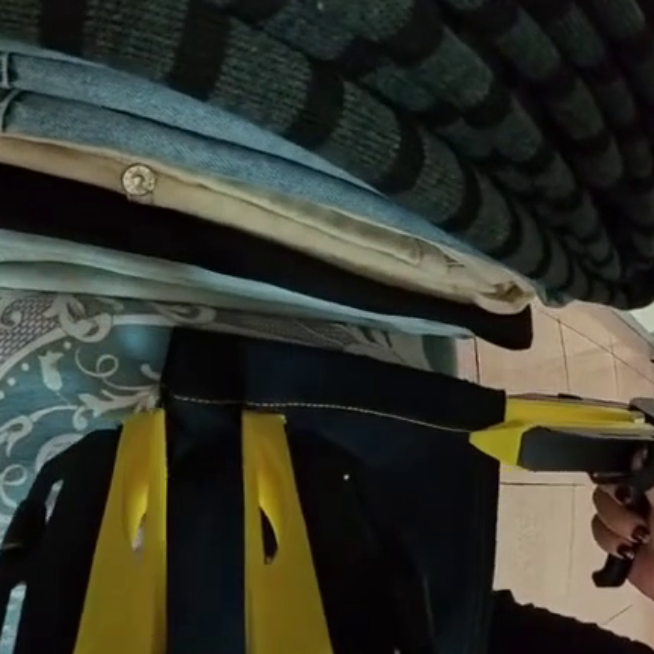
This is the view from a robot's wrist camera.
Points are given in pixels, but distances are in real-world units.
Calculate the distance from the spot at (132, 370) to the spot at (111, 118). approximately 146 mm
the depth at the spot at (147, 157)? approximately 167 mm
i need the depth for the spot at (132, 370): approximately 233 mm
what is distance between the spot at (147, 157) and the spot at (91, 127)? approximately 28 mm
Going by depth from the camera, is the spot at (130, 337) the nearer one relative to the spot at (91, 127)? no
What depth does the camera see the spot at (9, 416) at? approximately 184 mm
